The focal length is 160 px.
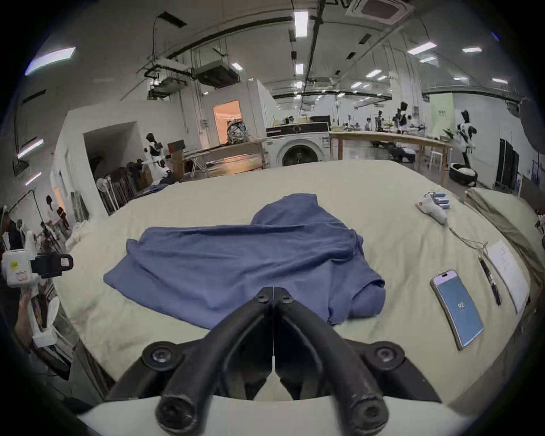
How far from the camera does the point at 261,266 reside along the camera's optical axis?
0.296 meters

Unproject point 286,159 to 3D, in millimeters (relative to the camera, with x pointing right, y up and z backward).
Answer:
(136, 567, -1490)

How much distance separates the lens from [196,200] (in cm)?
70.1

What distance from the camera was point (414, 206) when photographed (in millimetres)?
384

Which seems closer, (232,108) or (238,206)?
(238,206)

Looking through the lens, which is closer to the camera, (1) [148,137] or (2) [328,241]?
(2) [328,241]

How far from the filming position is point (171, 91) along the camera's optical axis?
3.995 metres

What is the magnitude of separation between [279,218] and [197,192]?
0.615 metres

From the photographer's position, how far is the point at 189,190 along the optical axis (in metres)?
0.890

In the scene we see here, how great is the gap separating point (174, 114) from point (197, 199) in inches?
253.25

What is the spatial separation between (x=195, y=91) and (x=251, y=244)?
714.1cm

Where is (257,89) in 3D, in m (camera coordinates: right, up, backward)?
(-0.554, 4.915, -4.873)

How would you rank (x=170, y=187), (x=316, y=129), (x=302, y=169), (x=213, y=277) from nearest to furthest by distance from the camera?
(x=213, y=277), (x=302, y=169), (x=170, y=187), (x=316, y=129)

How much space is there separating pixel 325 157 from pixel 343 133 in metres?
0.291

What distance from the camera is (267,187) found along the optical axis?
0.688 m

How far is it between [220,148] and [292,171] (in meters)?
1.044

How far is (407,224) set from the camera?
1.058 feet

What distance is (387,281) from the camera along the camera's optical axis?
216 millimetres

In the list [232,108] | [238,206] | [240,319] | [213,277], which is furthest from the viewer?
[232,108]

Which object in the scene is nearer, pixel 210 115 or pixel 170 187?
pixel 170 187

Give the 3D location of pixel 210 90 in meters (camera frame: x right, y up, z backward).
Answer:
(-2.506, 5.168, -4.917)

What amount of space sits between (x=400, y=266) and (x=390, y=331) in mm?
132

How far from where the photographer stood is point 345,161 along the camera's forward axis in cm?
93.1
